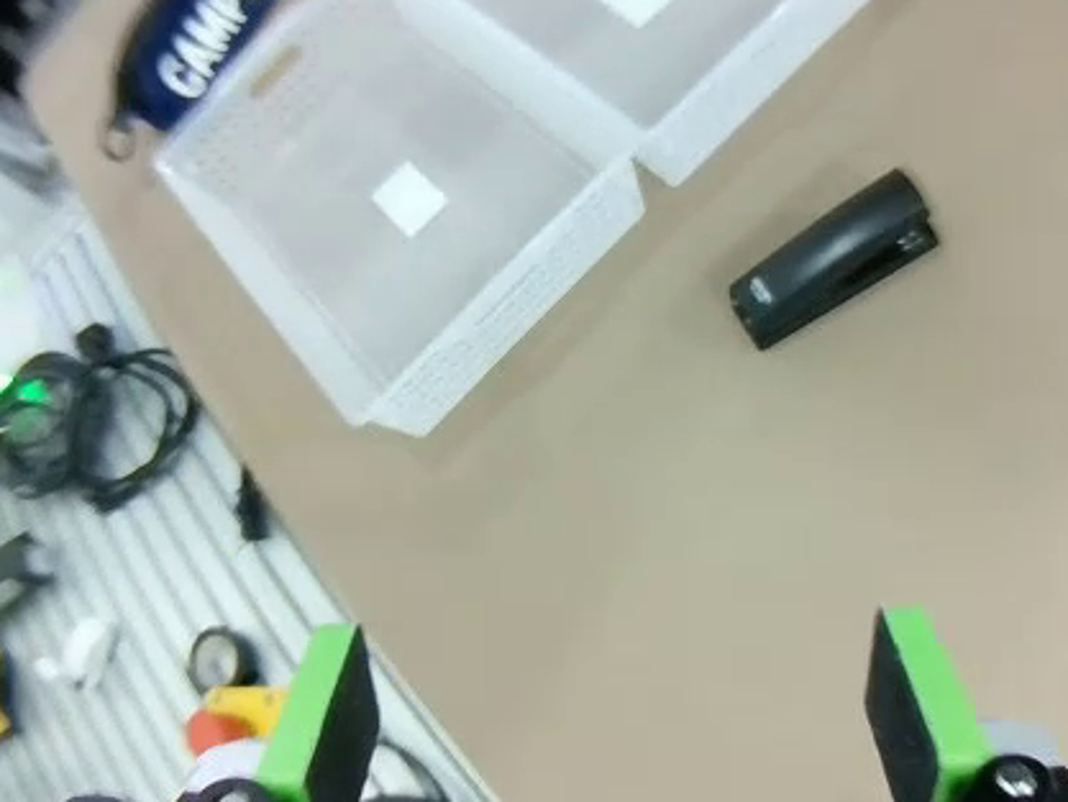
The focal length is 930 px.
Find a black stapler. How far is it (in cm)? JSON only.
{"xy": [877, 229], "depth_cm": 45.5}
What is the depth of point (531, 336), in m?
0.54
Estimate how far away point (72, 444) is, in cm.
77.9
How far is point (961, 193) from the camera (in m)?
0.50
